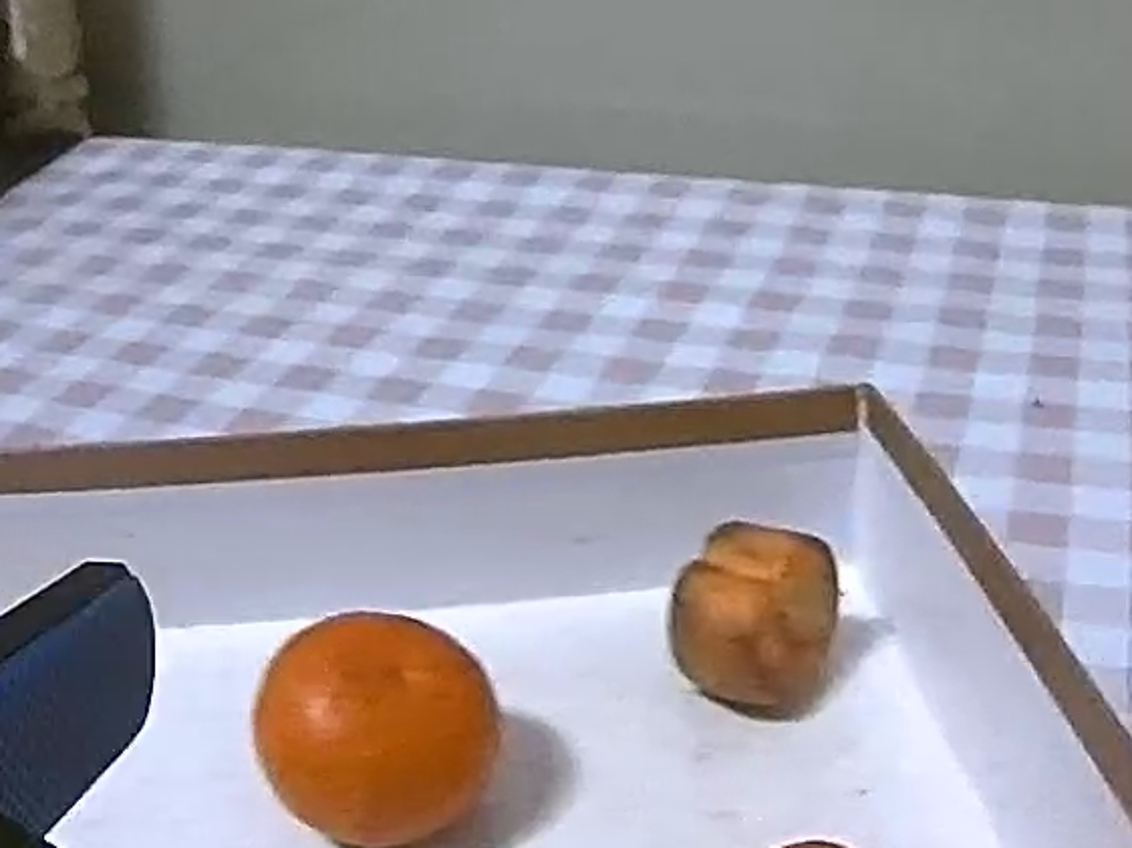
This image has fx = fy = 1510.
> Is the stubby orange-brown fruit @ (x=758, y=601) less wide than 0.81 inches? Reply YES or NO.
NO
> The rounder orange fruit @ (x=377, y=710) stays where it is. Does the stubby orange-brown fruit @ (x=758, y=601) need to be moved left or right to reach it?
left
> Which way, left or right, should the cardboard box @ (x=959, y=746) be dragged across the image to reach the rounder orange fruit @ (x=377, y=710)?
left
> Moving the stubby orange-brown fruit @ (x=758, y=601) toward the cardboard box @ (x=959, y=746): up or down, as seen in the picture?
down
